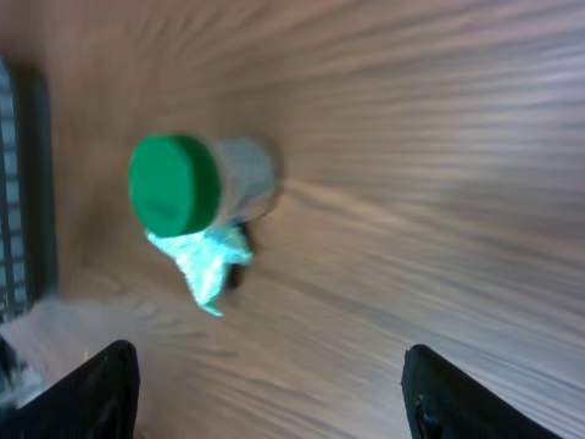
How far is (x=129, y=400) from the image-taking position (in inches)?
3.38

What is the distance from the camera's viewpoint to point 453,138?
218 millimetres

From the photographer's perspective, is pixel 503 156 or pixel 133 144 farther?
pixel 133 144

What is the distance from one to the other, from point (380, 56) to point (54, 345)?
63.5cm

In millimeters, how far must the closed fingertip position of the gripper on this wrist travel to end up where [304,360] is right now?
223

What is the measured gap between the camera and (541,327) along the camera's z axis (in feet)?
0.677

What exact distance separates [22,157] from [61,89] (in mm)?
100

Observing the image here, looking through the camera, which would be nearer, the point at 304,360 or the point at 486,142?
the point at 486,142

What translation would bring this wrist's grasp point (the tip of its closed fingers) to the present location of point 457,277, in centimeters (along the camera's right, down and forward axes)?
(9.7, -0.1, 13.3)

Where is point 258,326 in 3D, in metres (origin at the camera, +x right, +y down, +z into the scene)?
(-0.028, 0.089, 0.329)

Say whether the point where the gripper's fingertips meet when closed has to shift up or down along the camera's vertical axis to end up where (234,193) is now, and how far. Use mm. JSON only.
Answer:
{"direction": "up", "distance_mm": 51}

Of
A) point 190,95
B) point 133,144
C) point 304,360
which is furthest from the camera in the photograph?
point 133,144

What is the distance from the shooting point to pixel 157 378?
0.434m

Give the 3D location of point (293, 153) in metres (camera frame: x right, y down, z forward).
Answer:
(0.000, -0.047, 0.283)

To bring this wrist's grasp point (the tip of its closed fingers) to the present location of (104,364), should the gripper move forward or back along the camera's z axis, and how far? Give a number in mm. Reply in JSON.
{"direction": "back", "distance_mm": 18}

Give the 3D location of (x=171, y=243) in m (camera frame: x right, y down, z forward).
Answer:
(-0.105, 0.021, 0.340)

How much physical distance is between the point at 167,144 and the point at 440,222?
0.542 ft

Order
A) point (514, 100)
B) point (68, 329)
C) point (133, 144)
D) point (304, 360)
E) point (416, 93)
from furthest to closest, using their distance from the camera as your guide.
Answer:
point (68, 329)
point (133, 144)
point (304, 360)
point (416, 93)
point (514, 100)

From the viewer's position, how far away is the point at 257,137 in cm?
29.9

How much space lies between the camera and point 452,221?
0.737 feet

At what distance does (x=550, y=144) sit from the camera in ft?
0.632

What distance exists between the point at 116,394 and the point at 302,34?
248 millimetres

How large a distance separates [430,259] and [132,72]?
32.7 centimetres

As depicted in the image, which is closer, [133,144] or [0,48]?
[133,144]

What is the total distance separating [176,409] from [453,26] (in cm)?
42.9

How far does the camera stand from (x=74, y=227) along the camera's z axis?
0.501 meters

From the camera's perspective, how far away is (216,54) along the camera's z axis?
312 mm
